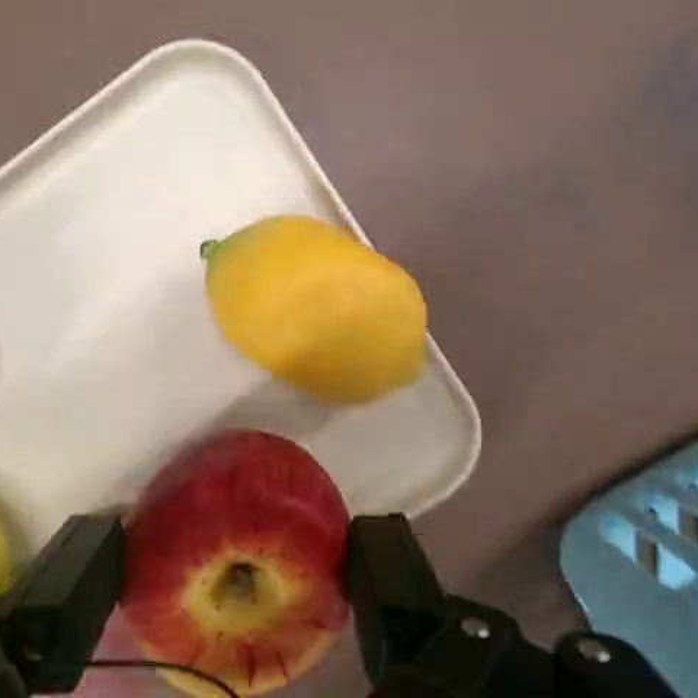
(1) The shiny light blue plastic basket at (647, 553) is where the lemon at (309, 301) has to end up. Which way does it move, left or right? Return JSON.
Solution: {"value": "right"}
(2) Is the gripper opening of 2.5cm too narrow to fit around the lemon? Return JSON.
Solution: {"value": true}
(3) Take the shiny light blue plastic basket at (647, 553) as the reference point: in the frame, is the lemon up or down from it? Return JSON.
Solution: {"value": "up"}
